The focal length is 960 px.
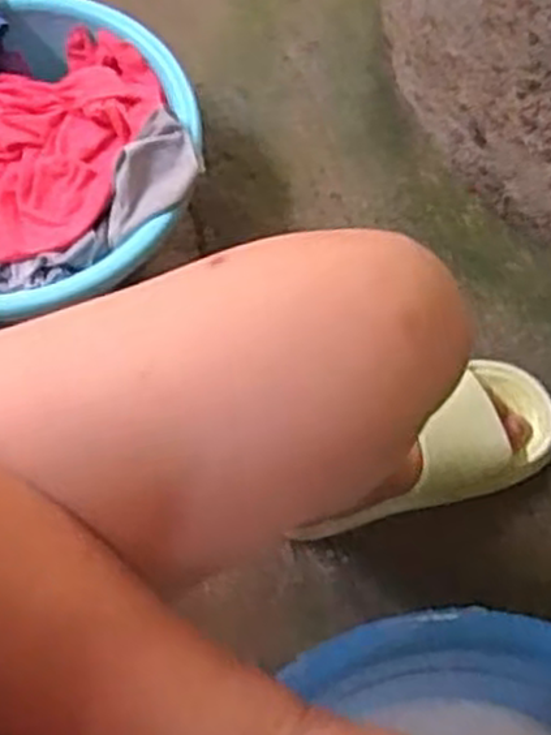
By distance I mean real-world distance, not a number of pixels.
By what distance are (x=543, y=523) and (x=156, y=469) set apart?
19.24 inches

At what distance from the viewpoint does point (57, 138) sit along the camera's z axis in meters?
0.802

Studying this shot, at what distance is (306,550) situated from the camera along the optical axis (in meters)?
0.812

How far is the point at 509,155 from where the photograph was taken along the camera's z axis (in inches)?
31.02

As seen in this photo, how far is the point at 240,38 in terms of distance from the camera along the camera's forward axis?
102.0 centimetres

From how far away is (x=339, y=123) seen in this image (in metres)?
0.896

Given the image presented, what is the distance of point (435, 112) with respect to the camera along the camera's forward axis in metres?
0.837

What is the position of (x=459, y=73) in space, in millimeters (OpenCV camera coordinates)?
(151, -243, 785)

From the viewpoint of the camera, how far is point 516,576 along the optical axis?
78.0 cm

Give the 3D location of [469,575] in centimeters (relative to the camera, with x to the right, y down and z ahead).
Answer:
(15.4, 16.4, 78.9)

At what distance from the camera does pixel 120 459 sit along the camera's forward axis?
0.373m

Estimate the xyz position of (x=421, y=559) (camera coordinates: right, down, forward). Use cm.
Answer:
(11.8, 15.4, 79.9)

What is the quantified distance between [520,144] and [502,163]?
0.112 ft

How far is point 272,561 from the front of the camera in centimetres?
81.5
